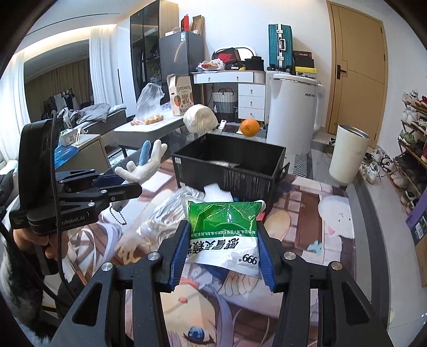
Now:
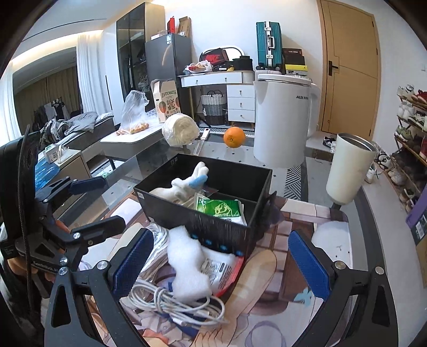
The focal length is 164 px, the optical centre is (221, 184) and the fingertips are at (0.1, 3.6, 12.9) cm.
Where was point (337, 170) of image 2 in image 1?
[338, 154]
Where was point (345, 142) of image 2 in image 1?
[345, 130]
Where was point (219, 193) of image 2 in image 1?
[240, 166]
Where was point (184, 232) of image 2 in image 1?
[217, 187]
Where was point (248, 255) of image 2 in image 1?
[268, 211]
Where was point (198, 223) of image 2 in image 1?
[230, 179]
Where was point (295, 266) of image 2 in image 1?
[306, 223]
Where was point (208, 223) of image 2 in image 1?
[240, 178]
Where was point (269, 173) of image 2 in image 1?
[283, 150]
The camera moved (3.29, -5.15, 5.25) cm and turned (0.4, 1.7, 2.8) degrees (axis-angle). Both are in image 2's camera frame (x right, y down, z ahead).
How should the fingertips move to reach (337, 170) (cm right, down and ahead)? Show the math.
Match in image 1: (338, 154)
Lens distortion: too large to triangulate
Depth ≈ 24.7 cm
Right of the camera ≈ 21.4 cm
Down from the camera ≈ -2.7 cm
From the fingertips = (right, down, depth) − fingertips = (21.4, -2.7, 24.7) − (0.1, 3.6, 12.9) = (21.3, -6.3, 11.8) cm
Would closing now pinch that exact spot? no
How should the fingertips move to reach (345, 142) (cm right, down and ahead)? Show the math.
Match in image 1: (345, 130)
Lens distortion: too large to triangulate
Depth ≈ 20.6 cm
Right of the camera ≈ 20.5 cm
Down from the camera ≈ -7.0 cm
From the fingertips = (right, down, depth) − fingertips = (20.5, -7.0, 20.6) − (0.1, 3.6, 12.9) = (20.4, -10.6, 7.7) cm
Would closing now pinch that exact spot? no
